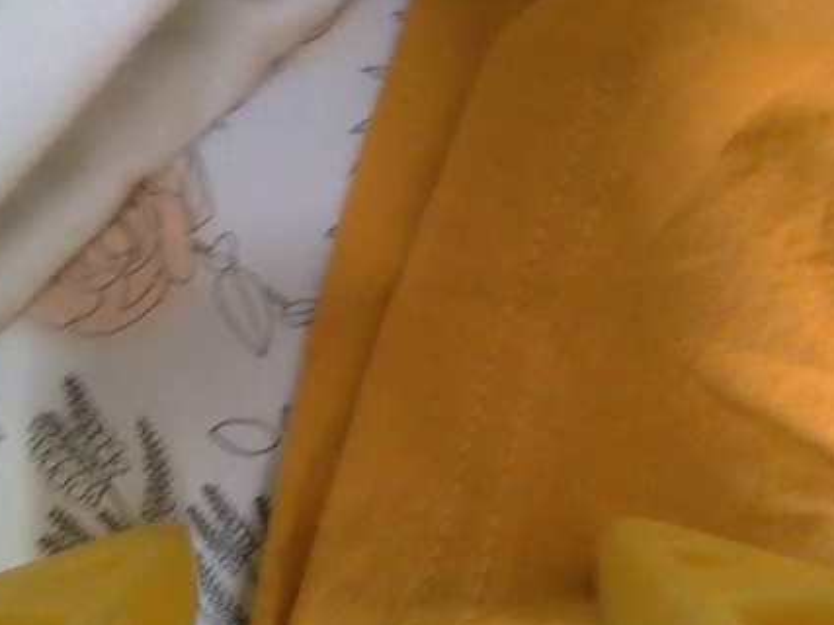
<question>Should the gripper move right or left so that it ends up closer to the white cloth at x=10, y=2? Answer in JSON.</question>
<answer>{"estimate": "left"}</answer>
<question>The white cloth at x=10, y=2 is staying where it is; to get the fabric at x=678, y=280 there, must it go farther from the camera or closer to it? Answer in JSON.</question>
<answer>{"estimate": "closer"}</answer>
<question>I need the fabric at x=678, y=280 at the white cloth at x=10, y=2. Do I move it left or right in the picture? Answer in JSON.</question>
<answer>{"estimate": "left"}</answer>
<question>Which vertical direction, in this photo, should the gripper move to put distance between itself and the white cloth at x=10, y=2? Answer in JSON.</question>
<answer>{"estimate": "down"}</answer>
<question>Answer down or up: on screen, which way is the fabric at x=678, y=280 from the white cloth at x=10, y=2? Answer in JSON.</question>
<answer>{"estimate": "down"}</answer>
